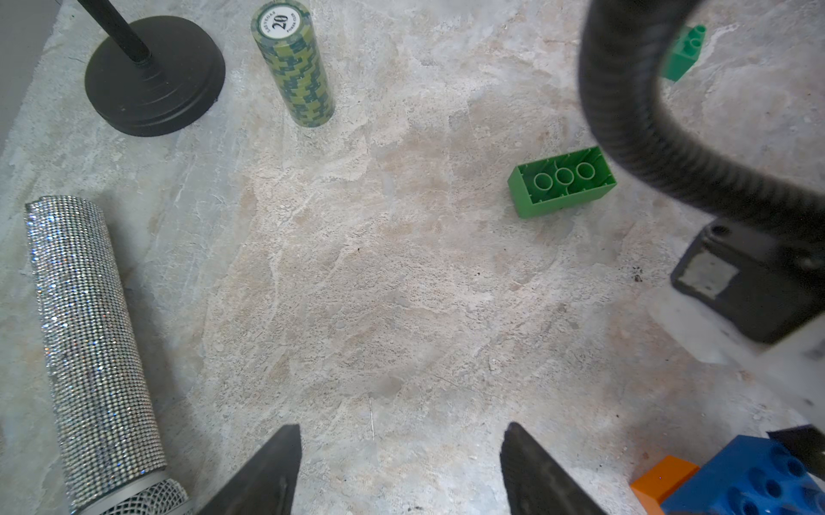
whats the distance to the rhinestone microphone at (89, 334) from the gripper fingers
About 7.7 in.
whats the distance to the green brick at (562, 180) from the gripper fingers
About 7.7 in.
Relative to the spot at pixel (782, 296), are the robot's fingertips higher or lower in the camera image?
Lower.
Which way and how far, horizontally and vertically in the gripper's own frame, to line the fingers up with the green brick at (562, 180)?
Right 4.6 in, up 1.9 in.
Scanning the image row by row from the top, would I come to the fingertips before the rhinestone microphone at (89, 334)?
No.
